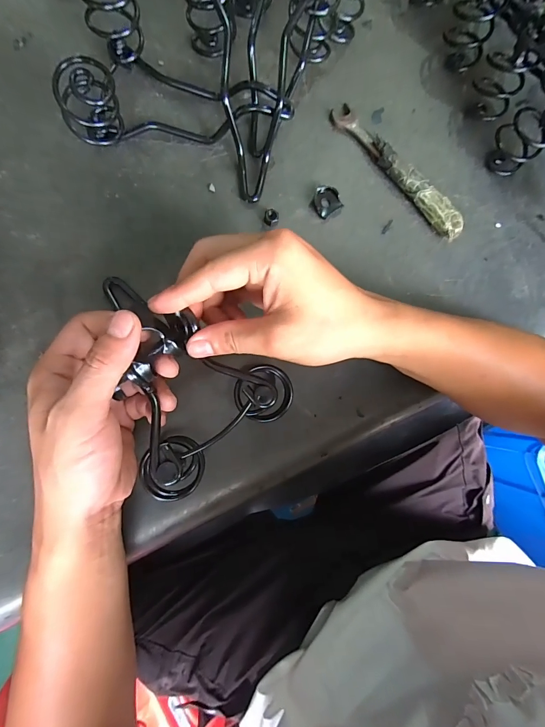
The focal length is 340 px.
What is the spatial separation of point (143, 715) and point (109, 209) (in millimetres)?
665

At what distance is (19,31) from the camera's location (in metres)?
0.309

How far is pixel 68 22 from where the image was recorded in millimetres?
316

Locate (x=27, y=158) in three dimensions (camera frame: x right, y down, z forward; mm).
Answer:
(-213, -178, 298)

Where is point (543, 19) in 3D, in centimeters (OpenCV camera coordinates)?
(23.3, -29.5, 29.2)

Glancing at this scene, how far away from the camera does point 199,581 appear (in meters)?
0.414

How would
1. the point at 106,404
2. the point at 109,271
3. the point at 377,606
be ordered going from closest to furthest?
the point at 106,404 → the point at 109,271 → the point at 377,606

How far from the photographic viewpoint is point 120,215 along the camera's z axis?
0.303 m

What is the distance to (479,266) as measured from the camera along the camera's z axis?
1.105 ft

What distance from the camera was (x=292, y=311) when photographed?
201mm

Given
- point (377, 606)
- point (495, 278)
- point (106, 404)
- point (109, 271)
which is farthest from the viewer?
point (377, 606)

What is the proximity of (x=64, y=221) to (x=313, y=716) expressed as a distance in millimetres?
550

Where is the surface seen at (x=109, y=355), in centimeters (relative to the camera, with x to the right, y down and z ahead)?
(-9.1, -0.5, 19.0)

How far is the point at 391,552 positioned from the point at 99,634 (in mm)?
313

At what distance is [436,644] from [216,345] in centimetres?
35.9

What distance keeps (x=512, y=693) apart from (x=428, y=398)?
8.49 inches

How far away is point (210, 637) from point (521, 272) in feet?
1.685

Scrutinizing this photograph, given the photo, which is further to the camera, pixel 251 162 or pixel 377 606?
pixel 377 606

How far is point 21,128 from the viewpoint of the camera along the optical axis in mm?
299

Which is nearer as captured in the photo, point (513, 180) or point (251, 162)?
point (251, 162)

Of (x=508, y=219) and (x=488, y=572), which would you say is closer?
(x=488, y=572)

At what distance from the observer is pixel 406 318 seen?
223 mm

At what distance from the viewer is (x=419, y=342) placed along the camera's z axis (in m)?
0.229
